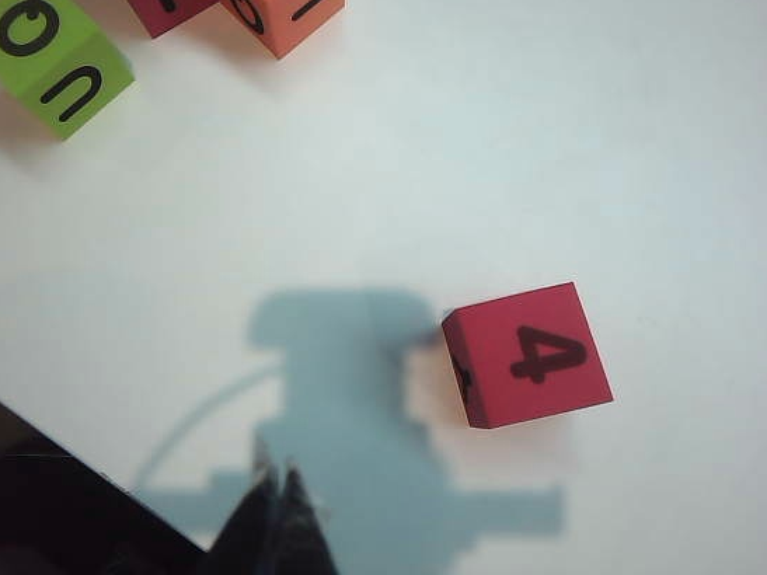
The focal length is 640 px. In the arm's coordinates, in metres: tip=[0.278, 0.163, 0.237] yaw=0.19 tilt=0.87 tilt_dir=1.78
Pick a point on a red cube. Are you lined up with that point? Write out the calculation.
Red cube: at (522, 349)
Going straight down, the gripper lands at: (332, 458)
Gap right in the picture ≈ 0.079 m
Gap up in the picture ≈ 0.044 m
Picture right, in the arm's axes = (cos(yaw), sin(yaw)) = (cos(0.19), sin(0.19)) = (0.982, 0.189)
Picture up, in the arm's axes = (-sin(yaw), cos(yaw)) = (-0.189, 0.982)
Move = gap right * picture right + gap up * picture up = 0.079 * (0.982, 0.189) + 0.044 * (-0.189, 0.982) = (0.069, 0.058) m
Goal = tip + move = (0.278, 0.163) + (0.069, 0.058) = (0.347, 0.221) m
Length of the move = sqrt(0.069^2 + 0.058^2) = 0.090 m
Lined up (within 0.02 m)? 0.090 >= 0.02, so no
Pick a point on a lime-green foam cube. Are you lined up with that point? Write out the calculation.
Lime-green foam cube: at (37, 41)
Going straight down, the gripper lands at: (332, 458)
Gap right in the picture ≈ -0.143 m
Gap up in the picture ≈ 0.185 m
Picture right, in the arm's axes = (cos(yaw), sin(yaw)) = (cos(0.19), sin(0.19)) = (0.982, 0.189)
Picture up, in the arm's axes = (-sin(yaw), cos(yaw)) = (-0.189, 0.982)
Move = gap right * picture right + gap up * picture up = -0.143 * (0.982, 0.189) + 0.185 * (-0.189, 0.982) = (-0.175, 0.155) m
Goal = tip + move = (0.278, 0.163) + (-0.175, 0.155) = (0.103, 0.318) m
Length of the move = sqrt((-0.175)^2 + 0.155^2) = 0.234 m
Lined up (within 0.02 m)? 0.234 >= 0.02, so no
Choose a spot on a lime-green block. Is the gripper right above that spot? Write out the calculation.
Lime-green block: at (89, 77)
Going straight down, the gripper lands at: (332, 458)
Gap right in the picture ≈ -0.126 m
Gap up in the picture ≈ 0.180 m
Picture right, in the arm's axes = (cos(yaw), sin(yaw)) = (cos(0.19), sin(0.19)) = (0.982, 0.189)
Picture up, in the arm's axes = (-sin(yaw), cos(yaw)) = (-0.189, 0.982)
Move = gap right * picture right + gap up * picture up = -0.126 * (0.982, 0.189) + 0.180 * (-0.189, 0.982) = (-0.158, 0.153) m
Goal = tip + move = (0.278, 0.163) + (-0.158, 0.153) = (0.120, 0.316) m
Length of the move = sqrt((-0.158)^2 + 0.153^2) = 0.220 m
Lined up (within 0.02 m)? 0.220 >= 0.02, so no
